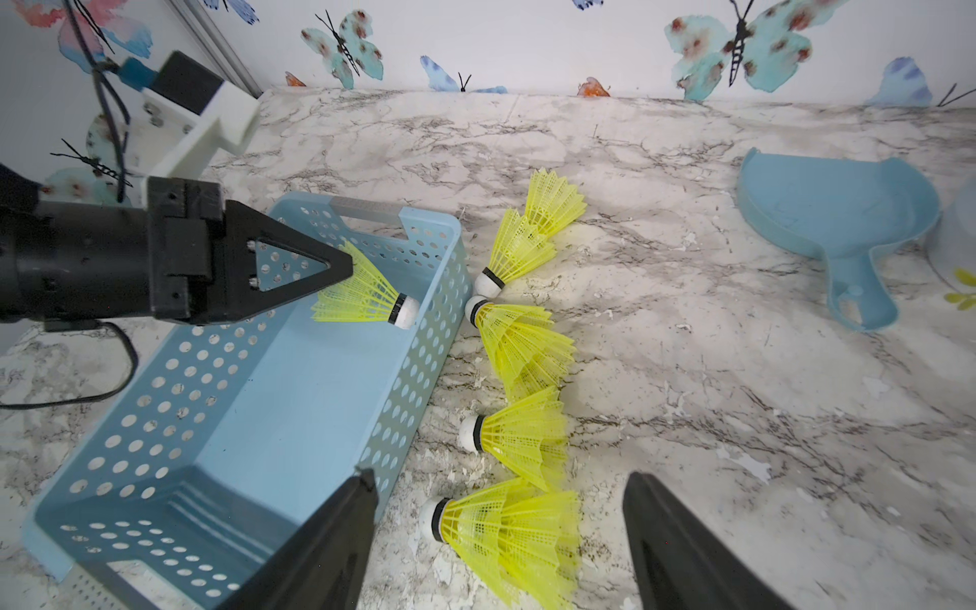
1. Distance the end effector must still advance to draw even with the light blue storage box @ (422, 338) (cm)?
15.6 cm
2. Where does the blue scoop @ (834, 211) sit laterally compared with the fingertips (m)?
right 0.312 m
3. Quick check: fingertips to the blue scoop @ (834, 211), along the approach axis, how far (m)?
0.254 m
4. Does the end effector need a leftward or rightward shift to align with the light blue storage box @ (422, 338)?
left
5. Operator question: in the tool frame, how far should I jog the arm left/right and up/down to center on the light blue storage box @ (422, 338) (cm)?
left 5.3 cm, down 4.9 cm
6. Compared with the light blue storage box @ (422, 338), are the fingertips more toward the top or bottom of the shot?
bottom
